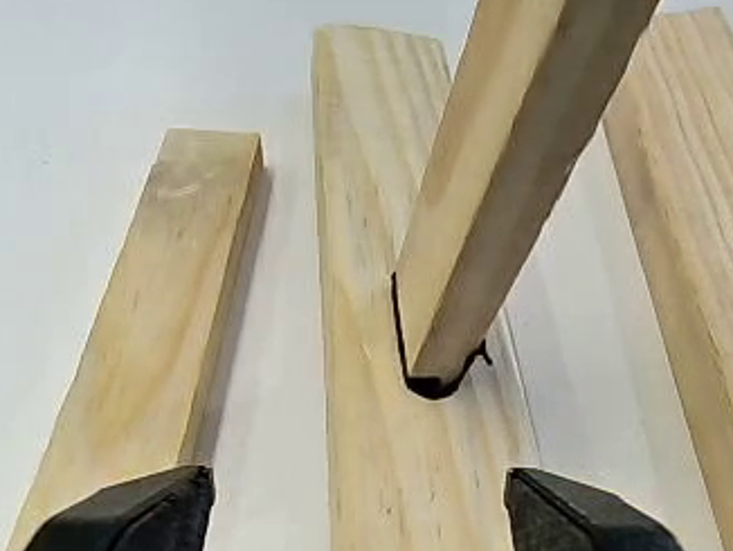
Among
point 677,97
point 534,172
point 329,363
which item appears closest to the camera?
point 534,172

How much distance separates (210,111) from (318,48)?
3.6 cm

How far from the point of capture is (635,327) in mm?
164

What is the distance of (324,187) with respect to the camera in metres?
0.175

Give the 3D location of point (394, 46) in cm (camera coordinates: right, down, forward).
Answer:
(0.8, -6.4, 21.6)

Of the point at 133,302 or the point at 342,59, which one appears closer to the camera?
the point at 133,302

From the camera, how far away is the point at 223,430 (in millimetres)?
139

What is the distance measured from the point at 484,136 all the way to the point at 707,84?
4.45 inches

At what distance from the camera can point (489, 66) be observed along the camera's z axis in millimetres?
110

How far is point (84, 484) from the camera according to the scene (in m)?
0.118

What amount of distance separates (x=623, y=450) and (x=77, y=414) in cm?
11.1

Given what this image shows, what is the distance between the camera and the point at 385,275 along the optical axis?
158mm

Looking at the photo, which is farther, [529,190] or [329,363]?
[329,363]

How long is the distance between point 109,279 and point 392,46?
0.107 metres

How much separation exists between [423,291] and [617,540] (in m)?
0.073

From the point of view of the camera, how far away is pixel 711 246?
0.504 feet

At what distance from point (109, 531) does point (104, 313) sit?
0.087 m

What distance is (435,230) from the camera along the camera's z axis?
13.0cm

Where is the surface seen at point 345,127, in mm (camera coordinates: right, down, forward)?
(-5, -37, 191)

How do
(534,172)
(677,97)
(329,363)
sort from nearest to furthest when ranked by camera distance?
(534,172)
(329,363)
(677,97)

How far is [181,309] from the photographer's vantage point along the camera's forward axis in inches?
5.82

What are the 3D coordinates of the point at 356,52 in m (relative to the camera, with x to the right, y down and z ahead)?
(-0.003, -0.061, 0.211)

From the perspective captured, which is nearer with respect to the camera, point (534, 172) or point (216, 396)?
point (534, 172)
